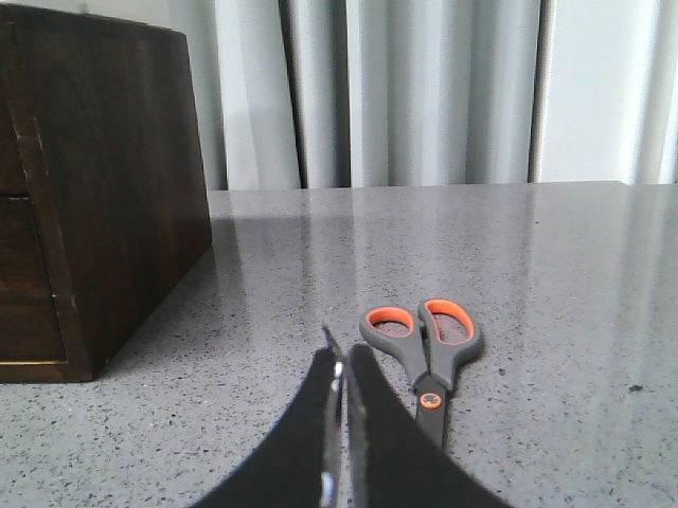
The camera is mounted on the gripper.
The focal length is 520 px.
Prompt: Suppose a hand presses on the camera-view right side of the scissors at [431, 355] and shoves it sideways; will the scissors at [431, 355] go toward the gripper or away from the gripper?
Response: Toward the gripper.

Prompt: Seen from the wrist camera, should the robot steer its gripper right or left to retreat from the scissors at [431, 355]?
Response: Left.

